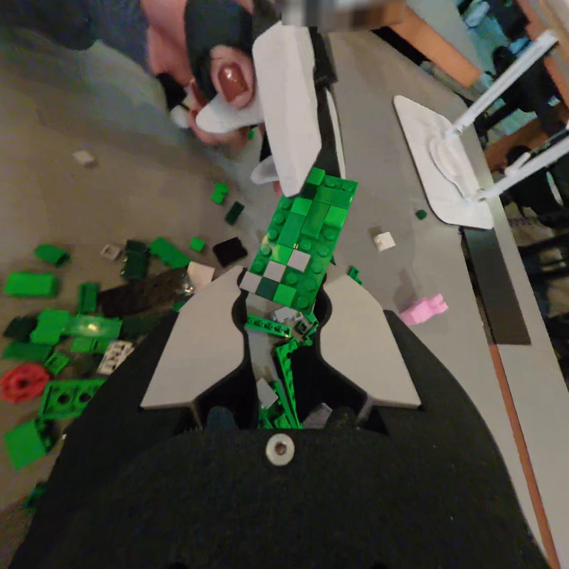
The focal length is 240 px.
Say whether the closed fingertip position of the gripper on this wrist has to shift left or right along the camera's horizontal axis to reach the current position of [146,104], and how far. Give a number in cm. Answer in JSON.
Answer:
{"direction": "left", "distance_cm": 10.5}

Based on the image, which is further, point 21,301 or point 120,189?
point 120,189

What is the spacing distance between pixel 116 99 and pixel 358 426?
0.819ft

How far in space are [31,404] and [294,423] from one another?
0.14m

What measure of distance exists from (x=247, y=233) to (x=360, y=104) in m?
0.28

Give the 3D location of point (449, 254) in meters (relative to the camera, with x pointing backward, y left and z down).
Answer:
(-0.313, -0.216, -0.039)

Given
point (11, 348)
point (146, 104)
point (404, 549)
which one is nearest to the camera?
point (404, 549)

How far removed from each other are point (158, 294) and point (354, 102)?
34.9 cm

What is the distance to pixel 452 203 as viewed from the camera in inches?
13.78

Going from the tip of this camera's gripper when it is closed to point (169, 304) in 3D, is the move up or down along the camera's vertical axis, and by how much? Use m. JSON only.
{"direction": "down", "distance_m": 0.022}

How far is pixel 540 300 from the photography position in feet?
4.86

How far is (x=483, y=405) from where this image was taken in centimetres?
25.4

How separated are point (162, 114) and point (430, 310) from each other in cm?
29.1

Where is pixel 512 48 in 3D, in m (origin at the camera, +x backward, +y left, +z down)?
(-1.737, -1.659, -1.719)

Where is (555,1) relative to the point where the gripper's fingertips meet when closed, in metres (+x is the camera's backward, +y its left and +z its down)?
(-0.114, -0.294, -0.297)

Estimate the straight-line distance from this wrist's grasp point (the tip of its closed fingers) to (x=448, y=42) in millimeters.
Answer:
603

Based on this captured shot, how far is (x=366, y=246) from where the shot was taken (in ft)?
0.81

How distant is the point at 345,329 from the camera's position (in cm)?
8.5

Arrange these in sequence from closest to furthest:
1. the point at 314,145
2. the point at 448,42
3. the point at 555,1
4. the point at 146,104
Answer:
1. the point at 314,145
2. the point at 146,104
3. the point at 555,1
4. the point at 448,42

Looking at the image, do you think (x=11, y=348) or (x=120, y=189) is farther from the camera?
(x=120, y=189)

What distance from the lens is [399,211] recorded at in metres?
0.29

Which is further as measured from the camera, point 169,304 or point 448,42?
point 448,42

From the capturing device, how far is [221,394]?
0.222 feet

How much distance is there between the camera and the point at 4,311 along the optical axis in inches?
4.58

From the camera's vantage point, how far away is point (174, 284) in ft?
0.48

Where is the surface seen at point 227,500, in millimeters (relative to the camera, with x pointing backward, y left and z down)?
(-43, 10, 39)

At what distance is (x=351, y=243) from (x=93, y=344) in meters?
0.21
